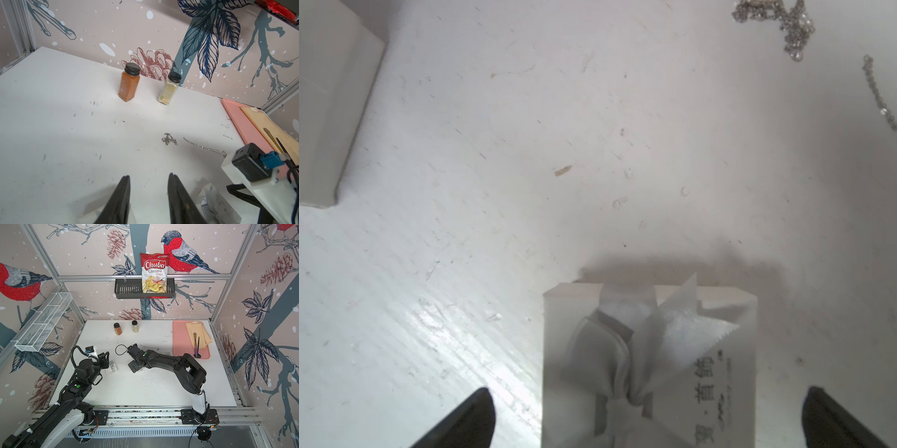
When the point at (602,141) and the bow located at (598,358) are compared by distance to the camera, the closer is the bow located at (598,358).
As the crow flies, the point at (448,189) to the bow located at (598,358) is 9.6 centimeters.
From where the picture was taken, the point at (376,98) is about 15.4 centimeters away.
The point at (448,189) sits 14.8 centimeters from the camera.
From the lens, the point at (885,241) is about 13.0 centimeters away.
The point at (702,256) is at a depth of 13.7 centimeters.
